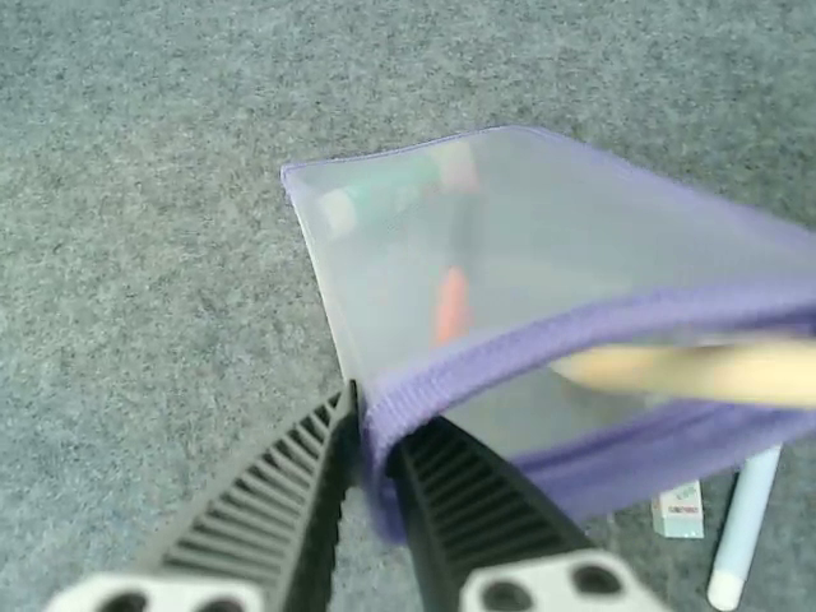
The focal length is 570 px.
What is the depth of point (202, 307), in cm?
28.4
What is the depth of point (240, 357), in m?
0.277
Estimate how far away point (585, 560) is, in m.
0.077
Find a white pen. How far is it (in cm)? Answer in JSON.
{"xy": [746, 531], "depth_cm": 24.6}
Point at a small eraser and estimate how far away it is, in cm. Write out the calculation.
Position in the image: (678, 510)
Endpoints: (653, 510), (701, 510)
Span in the image = 701 − 653 = 48 px
Actual span ≈ 2.0 cm
Depth = focal length × actual span / span in the image = 570 × 2.0 / 48 = 23.8 cm
